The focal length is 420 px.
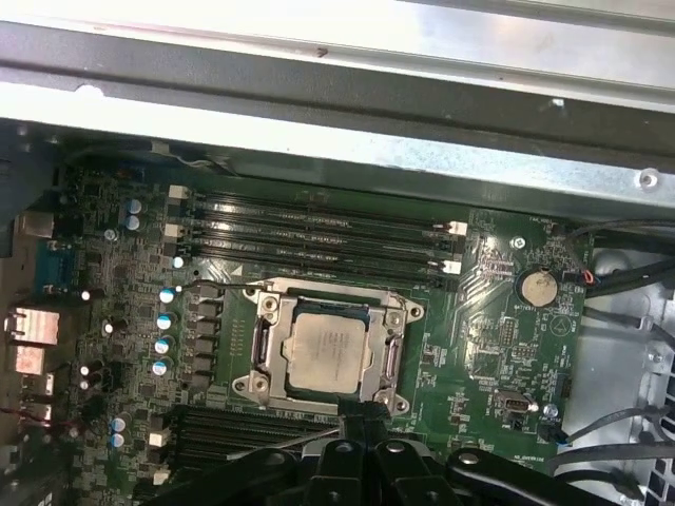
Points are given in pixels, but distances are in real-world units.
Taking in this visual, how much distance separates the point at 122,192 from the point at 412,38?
0.195 metres

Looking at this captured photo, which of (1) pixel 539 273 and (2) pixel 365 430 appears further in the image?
(1) pixel 539 273

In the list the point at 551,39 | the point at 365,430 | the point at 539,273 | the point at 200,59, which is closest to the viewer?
the point at 200,59

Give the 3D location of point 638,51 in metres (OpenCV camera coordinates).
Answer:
(0.185, -0.127, 0.252)

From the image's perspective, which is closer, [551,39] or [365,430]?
[365,430]

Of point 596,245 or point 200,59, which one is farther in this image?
point 596,245

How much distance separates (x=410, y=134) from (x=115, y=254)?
0.210 m

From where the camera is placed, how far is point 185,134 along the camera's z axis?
0.086m

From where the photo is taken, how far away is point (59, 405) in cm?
23.4

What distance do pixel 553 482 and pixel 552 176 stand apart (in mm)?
73

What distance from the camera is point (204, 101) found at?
0.279 feet

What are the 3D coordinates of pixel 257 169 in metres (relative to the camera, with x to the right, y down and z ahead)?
(-0.042, -0.048, 0.225)

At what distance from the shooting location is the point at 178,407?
243 millimetres

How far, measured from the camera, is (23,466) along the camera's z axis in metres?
0.229

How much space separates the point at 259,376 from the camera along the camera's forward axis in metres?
0.238

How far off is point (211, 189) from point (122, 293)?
0.262 ft

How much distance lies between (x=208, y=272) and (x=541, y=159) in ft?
0.637

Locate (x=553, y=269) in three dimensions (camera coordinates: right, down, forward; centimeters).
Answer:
(12.6, 0.6, 24.0)

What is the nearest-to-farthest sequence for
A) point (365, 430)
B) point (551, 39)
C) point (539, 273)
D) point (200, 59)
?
point (200, 59)
point (365, 430)
point (539, 273)
point (551, 39)

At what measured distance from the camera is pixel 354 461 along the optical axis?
106 mm

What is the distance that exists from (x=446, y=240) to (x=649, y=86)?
0.166 metres

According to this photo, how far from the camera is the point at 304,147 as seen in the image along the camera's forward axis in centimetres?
8.6

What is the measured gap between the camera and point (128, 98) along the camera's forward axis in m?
0.085
